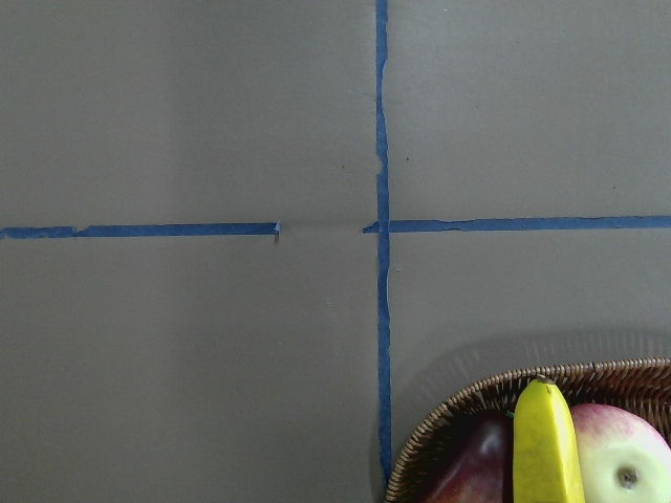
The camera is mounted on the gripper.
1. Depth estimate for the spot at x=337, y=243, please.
410mm.
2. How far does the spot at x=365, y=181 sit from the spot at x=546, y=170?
151mm.
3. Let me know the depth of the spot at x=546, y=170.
403mm.
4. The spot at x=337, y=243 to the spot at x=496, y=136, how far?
161mm.
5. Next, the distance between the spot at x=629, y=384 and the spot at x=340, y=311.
227mm.
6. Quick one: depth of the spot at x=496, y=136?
408mm.
